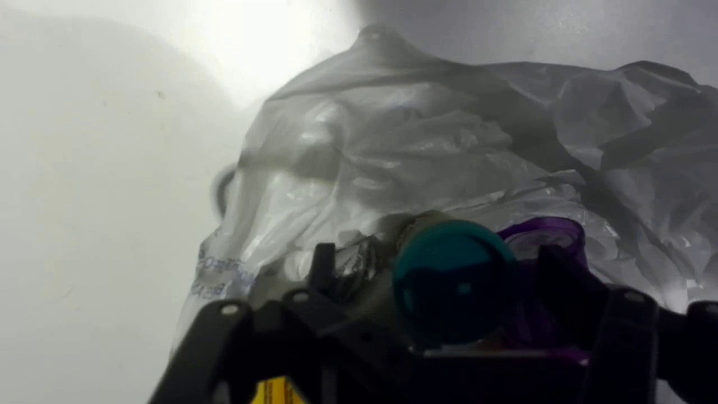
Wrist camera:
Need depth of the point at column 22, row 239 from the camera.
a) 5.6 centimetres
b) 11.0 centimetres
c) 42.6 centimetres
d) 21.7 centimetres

d)

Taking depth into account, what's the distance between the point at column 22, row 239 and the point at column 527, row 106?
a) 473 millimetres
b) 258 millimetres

b)

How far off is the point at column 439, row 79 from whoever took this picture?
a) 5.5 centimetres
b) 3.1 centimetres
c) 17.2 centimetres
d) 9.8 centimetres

c)

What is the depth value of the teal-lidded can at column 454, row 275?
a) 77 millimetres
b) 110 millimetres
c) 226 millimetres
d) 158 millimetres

d)

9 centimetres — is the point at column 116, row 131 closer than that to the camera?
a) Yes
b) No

b)

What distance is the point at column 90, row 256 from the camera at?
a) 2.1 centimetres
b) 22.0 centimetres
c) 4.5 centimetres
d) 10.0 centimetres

b)

